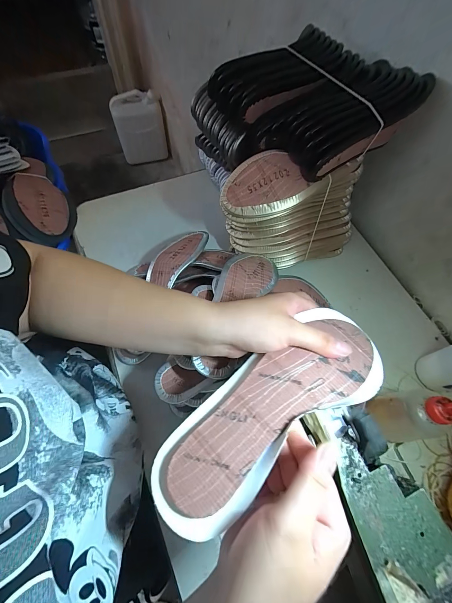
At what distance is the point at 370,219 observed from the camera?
0.51 m

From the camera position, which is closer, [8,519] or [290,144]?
[8,519]

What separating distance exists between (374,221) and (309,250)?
15.9cm

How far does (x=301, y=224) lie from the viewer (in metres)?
0.42

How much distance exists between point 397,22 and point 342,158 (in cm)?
20.4

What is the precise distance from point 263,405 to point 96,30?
6.646 ft

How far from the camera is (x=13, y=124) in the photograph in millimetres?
636

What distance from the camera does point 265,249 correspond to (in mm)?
438

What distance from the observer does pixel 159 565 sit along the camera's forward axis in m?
0.39

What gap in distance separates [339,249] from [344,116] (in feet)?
0.82

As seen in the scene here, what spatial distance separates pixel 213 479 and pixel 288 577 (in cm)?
7.0

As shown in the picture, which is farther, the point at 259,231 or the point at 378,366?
the point at 259,231

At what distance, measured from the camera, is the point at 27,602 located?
131mm

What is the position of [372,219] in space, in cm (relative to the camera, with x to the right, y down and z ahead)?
(27.6, -15.4, 50.7)

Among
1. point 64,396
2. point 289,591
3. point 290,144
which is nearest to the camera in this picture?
point 289,591

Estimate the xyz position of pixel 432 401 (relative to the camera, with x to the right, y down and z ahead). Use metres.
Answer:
(0.237, 0.114, 0.308)

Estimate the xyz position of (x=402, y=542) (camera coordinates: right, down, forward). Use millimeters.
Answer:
(128, 175, 195)

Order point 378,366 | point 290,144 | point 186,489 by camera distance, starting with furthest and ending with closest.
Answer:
point 290,144
point 378,366
point 186,489

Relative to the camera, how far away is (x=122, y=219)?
54.3cm

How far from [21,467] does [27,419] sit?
0.03 m

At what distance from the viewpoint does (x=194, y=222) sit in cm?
53.3

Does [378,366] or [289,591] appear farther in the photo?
[378,366]

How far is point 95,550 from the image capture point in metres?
0.21
